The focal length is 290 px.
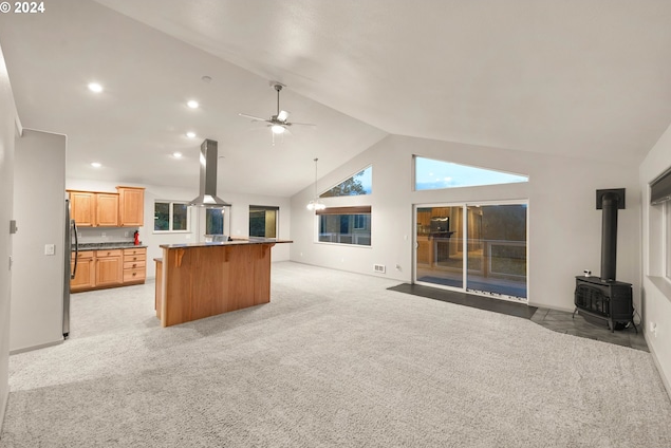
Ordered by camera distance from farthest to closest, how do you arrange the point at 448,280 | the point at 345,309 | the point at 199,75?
the point at 448,280
the point at 345,309
the point at 199,75

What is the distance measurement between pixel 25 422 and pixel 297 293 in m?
3.94

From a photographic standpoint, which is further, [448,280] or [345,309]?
[448,280]

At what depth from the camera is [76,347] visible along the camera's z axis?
10.4 ft

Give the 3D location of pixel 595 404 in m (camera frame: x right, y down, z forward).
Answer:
(1.98, 1.38, 2.22)

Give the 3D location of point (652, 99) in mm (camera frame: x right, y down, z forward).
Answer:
(2336, -914, 2147)

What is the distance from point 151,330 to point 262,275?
5.75 feet

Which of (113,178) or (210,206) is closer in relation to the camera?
(210,206)

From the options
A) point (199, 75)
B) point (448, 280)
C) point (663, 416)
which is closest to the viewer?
point (663, 416)

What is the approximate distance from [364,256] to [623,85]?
20.2ft

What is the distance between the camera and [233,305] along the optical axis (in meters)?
4.56

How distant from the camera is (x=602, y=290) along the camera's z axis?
12.4ft

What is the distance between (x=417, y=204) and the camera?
6.60 meters

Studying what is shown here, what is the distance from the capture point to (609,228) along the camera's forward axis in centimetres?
392

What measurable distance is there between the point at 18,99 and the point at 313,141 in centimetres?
446

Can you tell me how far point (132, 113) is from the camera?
4435mm

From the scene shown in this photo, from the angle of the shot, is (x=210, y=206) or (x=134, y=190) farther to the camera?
(x=134, y=190)

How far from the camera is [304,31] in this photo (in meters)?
2.45

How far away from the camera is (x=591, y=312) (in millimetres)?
3926

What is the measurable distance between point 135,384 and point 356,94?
3.79 metres

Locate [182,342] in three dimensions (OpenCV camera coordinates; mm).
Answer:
(-1743, 1353, 3297)

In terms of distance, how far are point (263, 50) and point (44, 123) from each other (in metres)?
3.80

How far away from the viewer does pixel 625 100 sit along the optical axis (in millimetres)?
2233
